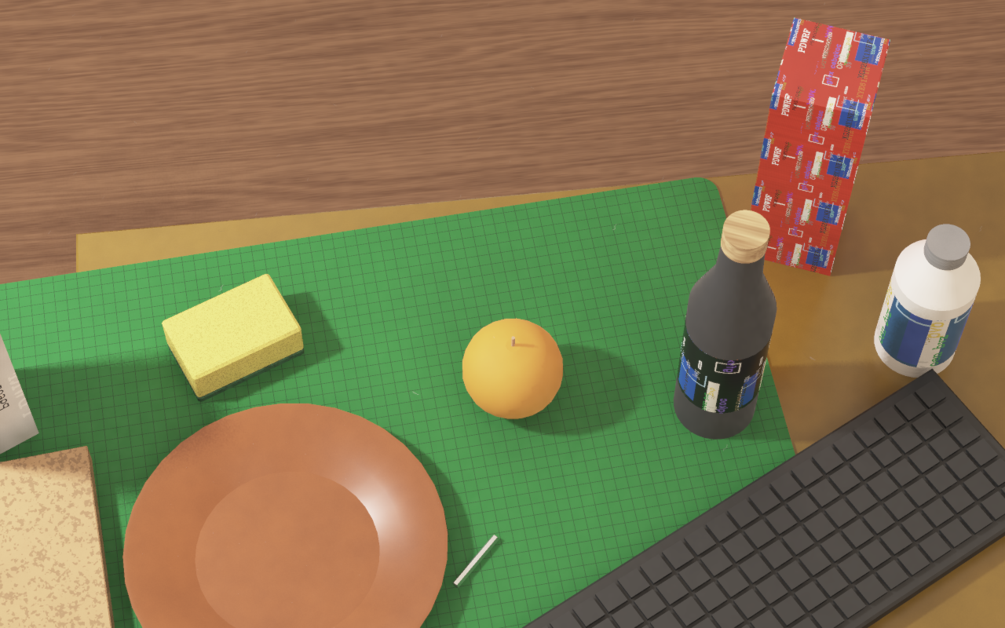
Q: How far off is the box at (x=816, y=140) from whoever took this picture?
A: 1.48 metres or so.
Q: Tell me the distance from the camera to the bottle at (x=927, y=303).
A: I'd estimate 1.49 metres.
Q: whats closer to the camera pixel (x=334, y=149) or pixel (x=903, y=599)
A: Pixel (x=903, y=599) is in front.
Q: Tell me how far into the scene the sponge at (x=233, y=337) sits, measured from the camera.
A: 1.54 metres, roughly.
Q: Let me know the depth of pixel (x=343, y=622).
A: About 1.46 metres from the camera.
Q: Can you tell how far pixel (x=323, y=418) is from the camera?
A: Maybe 1.53 metres.
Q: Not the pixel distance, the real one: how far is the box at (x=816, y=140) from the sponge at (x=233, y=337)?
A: Roughly 0.44 metres.
